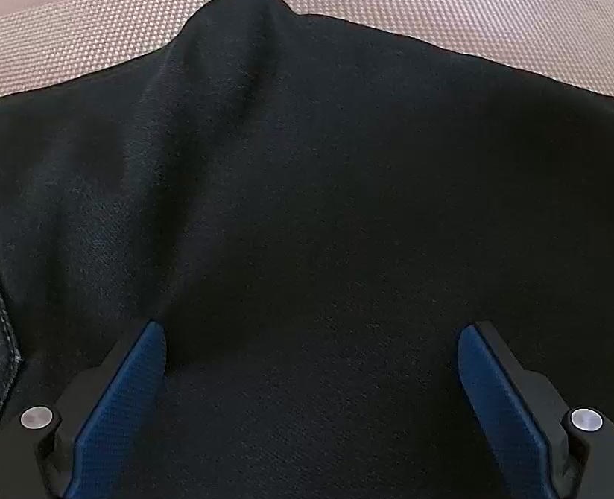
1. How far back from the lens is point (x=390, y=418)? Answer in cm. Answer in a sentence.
The depth at point (x=390, y=418) is 10.9 centimetres.
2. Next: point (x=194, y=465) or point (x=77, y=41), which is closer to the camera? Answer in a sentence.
Between point (x=77, y=41) and point (x=194, y=465), the nearer to the camera turns out to be point (x=194, y=465).
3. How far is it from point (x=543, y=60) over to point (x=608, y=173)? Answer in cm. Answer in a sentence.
Point (x=543, y=60) and point (x=608, y=173) sit about 6.7 centimetres from each other.
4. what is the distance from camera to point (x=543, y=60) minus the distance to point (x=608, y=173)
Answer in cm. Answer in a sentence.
The camera's distance to point (x=543, y=60) is greater than its distance to point (x=608, y=173) by 3.5 centimetres.
